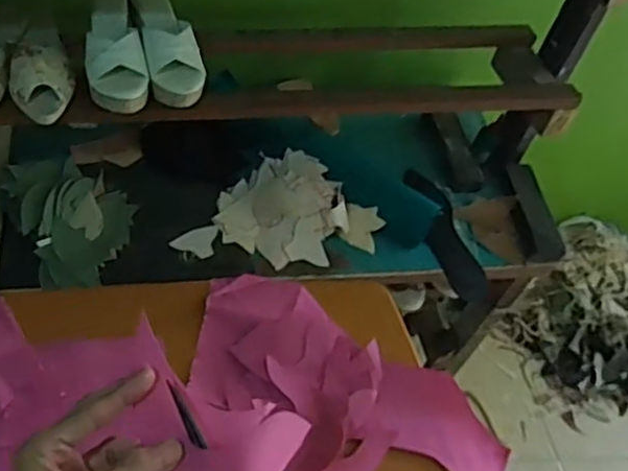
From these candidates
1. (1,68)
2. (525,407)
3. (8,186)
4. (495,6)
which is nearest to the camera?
(1,68)

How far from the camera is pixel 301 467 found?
2.625ft

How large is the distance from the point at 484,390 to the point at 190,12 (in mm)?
1093

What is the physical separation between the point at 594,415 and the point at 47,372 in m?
1.355

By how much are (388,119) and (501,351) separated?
74.8 cm

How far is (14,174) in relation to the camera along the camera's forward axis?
969 mm

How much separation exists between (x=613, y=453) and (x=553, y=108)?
3.067 ft

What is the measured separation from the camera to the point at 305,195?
3.639 ft

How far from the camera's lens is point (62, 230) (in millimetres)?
980

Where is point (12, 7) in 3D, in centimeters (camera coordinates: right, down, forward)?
(-54.0, -41.0, 110.5)

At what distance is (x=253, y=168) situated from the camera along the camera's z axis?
1.146m

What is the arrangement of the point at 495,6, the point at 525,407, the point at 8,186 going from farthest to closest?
1. the point at 525,407
2. the point at 495,6
3. the point at 8,186

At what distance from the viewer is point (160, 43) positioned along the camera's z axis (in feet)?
2.907

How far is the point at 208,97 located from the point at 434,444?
0.536m

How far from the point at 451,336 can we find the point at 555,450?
0.362m

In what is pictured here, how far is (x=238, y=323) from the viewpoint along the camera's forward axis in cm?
88.1

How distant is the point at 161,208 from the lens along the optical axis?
3.554 feet

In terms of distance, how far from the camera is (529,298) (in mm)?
1855

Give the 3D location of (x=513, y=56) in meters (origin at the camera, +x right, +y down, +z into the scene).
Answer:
(0.319, -0.300, 1.184)

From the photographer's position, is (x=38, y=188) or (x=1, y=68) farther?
(x=38, y=188)

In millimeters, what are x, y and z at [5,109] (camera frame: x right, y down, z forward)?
(-415, -170, 838)

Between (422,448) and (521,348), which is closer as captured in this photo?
(422,448)

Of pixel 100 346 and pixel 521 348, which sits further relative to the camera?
pixel 521 348
